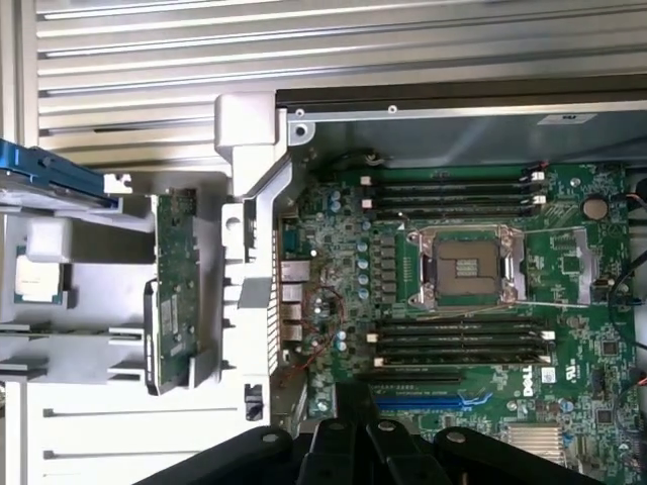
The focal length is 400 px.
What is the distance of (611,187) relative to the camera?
1.141 ft

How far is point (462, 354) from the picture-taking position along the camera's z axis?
0.347m

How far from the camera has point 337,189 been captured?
36.3 centimetres

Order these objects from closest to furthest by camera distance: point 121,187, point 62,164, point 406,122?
point 406,122, point 121,187, point 62,164

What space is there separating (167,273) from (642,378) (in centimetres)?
39.4

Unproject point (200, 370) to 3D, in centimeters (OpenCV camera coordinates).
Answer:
(-10.8, 10.9, 35.0)

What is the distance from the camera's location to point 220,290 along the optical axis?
14.99 inches

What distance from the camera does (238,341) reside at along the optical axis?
210 millimetres

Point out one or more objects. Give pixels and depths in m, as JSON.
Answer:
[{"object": "grey rack", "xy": [91, 350], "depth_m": 0.379}, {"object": "gpu", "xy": [172, 294], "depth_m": 0.316}, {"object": "motherboard", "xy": [571, 338], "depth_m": 0.344}]

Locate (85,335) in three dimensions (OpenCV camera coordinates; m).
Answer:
(-0.218, 0.082, 0.362)

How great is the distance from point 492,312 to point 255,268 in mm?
229

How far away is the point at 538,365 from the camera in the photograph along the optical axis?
342 mm

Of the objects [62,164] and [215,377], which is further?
[215,377]

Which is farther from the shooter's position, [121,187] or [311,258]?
[311,258]

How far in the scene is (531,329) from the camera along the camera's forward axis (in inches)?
13.45

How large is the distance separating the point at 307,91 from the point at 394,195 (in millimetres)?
164

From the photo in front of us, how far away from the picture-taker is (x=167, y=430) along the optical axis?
15.07 inches

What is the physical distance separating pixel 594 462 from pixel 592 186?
23.9cm
